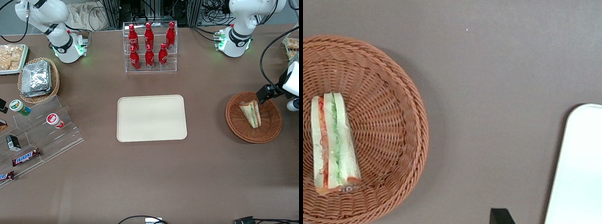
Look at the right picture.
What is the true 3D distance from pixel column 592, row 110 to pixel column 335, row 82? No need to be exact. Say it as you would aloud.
Forty centimetres
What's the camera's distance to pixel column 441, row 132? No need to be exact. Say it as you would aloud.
Fifty-nine centimetres
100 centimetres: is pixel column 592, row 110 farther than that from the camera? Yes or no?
No
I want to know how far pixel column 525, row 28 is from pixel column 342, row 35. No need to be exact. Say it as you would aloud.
Twenty-eight centimetres
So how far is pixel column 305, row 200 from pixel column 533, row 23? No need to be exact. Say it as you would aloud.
Forty-five centimetres
